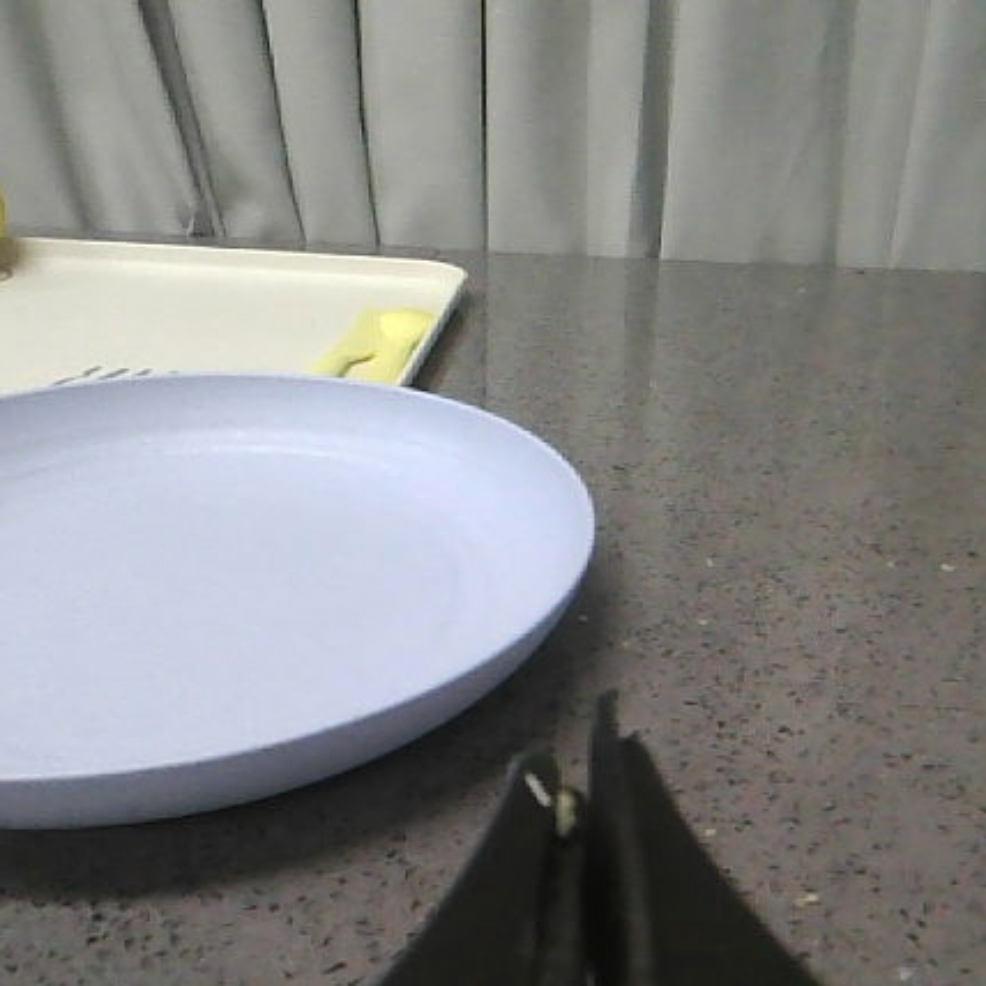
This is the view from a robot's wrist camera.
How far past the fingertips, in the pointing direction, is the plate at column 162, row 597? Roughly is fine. Estimated 19 centimeters.
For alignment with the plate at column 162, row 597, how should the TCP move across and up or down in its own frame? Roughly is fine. Shift 12 centimeters left and 6 centimeters down.
